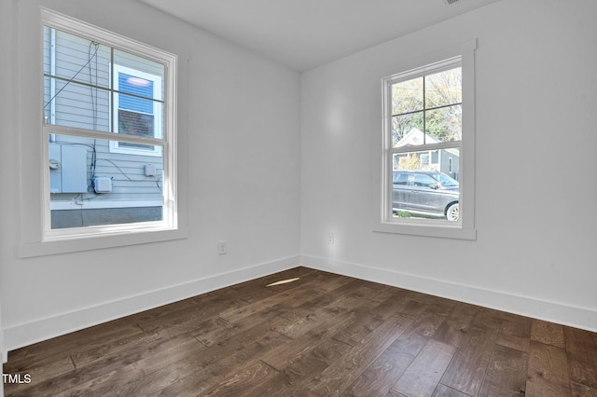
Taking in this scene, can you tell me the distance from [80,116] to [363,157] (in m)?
2.69

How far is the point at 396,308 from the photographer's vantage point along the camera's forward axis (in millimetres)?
2619

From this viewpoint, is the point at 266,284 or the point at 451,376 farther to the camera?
the point at 266,284

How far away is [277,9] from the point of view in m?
2.67

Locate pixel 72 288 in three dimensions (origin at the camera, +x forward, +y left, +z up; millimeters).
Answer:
(2211, 1655, -658)

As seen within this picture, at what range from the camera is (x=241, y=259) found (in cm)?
338

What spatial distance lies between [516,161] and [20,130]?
3687mm

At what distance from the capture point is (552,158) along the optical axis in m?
2.36

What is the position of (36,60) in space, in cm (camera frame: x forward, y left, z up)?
(205, 177, 94)

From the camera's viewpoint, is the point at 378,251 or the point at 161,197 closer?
the point at 161,197

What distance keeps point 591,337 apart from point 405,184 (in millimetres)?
1832

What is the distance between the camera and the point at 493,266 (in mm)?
2629

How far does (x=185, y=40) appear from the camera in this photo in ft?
9.35

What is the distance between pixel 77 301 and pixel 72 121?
1.34 meters

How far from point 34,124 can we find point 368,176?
9.69 feet

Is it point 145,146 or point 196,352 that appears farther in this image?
point 145,146

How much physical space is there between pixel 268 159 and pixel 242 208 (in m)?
0.69

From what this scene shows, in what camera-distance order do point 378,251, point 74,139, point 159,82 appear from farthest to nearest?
point 378,251, point 159,82, point 74,139

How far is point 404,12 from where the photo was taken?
8.91 ft

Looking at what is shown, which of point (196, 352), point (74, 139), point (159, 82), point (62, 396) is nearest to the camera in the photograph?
point (62, 396)

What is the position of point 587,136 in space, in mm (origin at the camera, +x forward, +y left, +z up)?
(2232, -2132, 458)

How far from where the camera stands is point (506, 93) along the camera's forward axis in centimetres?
254

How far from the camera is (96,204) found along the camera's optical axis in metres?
2.41
